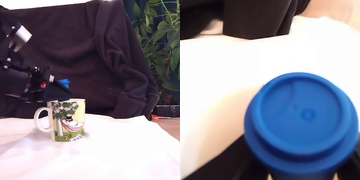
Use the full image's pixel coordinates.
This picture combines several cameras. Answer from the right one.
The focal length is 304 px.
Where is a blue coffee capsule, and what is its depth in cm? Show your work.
Location: (301, 129)
Edges: (252, 99), (343, 163)
Size in the image = sqrt((343 - 252)^2 + (163 - 99)^2) = 111 px
Actual size: about 3.0 cm
Distance = focal length * actual size / size in the image = 304 * 3.0 / 111 = 8.2 cm
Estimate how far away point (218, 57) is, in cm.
29.6
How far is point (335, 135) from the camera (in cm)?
7.9
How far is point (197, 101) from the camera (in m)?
0.255
